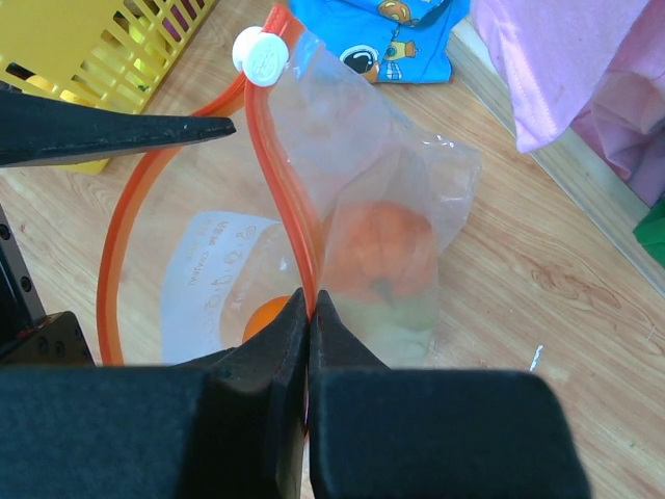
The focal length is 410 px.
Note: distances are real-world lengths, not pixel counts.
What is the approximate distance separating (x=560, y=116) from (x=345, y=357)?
0.524 ft

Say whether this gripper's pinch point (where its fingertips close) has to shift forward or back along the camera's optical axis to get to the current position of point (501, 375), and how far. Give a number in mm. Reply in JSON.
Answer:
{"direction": "back", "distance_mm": 116}

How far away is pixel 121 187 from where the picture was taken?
43.1 cm

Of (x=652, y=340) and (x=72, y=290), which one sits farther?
(x=72, y=290)

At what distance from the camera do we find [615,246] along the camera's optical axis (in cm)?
36.8

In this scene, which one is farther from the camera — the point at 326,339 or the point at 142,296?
the point at 142,296

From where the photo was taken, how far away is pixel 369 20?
39.8cm

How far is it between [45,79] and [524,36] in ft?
1.100

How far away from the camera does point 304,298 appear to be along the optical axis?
12.9 cm

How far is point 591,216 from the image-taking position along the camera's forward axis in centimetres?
36.8

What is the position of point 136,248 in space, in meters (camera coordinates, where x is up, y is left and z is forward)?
(-0.002, 0.202, 0.422)

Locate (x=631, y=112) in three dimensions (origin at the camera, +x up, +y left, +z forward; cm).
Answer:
(8.4, -18.9, 25.0)

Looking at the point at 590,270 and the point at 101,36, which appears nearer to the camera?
the point at 101,36

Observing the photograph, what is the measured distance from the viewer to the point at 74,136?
0.351ft

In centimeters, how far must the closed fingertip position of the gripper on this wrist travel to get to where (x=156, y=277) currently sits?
31.9

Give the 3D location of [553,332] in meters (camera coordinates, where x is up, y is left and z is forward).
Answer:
(-0.079, -0.206, 0.369)

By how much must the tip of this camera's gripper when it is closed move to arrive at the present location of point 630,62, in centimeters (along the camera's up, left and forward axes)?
(10.6, -14.7, 3.8)

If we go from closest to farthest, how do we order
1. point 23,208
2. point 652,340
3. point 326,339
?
point 326,339 → point 652,340 → point 23,208

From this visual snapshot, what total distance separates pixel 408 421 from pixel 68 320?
16.4 cm

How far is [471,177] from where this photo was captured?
38.6cm

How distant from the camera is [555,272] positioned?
0.373 metres

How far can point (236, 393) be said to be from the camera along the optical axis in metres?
0.041

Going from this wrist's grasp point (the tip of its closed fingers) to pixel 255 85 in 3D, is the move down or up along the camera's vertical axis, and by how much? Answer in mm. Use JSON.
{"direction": "up", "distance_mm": 70}

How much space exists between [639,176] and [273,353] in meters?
0.372

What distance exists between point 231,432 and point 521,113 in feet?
0.672

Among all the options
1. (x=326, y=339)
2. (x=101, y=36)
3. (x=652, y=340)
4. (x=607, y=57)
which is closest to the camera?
(x=326, y=339)

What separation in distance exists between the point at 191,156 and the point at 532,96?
336mm
